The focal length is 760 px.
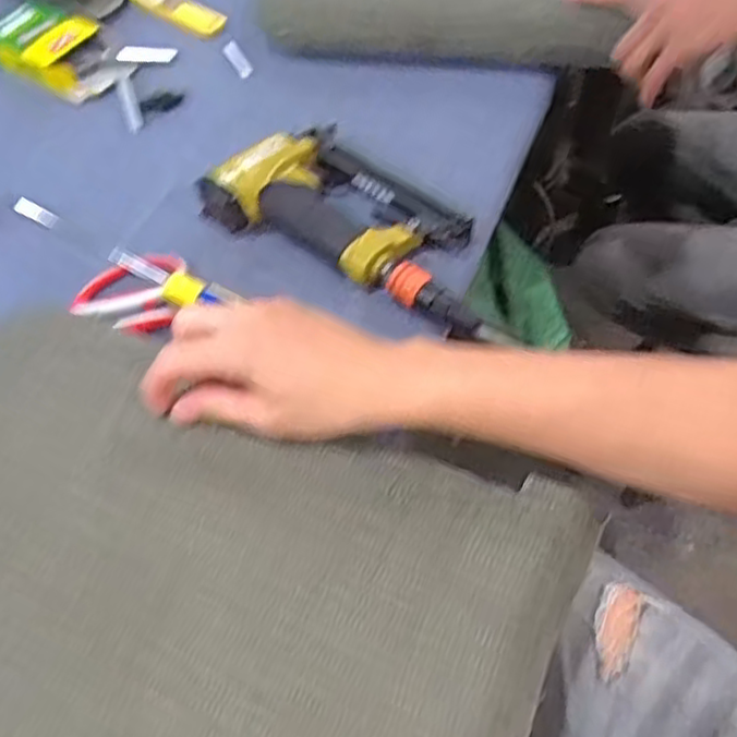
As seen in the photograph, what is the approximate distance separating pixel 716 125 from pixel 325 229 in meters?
0.658

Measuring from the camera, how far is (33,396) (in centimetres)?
48.3

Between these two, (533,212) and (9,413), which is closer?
(9,413)

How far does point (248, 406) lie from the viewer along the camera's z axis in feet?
1.423

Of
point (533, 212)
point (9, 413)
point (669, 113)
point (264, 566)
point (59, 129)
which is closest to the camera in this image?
point (264, 566)

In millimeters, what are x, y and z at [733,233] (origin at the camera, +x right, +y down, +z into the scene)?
(434, -160, 901)

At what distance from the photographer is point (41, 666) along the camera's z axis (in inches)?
15.05

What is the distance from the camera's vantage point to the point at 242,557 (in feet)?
1.364

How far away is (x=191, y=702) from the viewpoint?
0.370 meters

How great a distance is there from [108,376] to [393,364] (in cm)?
19.5

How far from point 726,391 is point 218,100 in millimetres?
582

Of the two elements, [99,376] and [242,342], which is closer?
[242,342]

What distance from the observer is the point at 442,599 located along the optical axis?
0.397 metres

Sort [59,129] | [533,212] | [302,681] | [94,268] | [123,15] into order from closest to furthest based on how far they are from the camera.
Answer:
[302,681] → [94,268] → [59,129] → [123,15] → [533,212]

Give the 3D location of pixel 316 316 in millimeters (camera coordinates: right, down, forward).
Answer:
(-31, -31, 457)

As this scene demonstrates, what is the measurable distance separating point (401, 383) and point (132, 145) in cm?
45.5

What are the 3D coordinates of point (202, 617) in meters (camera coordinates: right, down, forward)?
(-0.087, 0.130, 0.396)

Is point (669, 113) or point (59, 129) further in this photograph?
point (669, 113)

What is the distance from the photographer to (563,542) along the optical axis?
0.411 meters

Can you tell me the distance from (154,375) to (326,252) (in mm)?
237

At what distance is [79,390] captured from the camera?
0.487 meters

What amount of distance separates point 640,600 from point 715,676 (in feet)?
0.209

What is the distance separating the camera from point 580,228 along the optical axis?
1.561 m
